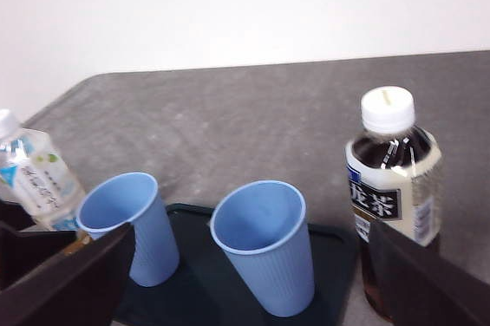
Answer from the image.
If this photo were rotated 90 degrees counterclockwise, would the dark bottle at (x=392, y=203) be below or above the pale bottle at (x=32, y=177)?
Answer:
above
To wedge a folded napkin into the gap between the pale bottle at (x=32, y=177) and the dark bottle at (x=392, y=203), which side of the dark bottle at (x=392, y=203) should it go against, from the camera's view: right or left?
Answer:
left
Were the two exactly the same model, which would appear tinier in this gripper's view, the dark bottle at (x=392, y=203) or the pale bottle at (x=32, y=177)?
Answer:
the pale bottle
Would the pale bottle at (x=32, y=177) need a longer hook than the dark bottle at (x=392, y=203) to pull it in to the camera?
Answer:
yes
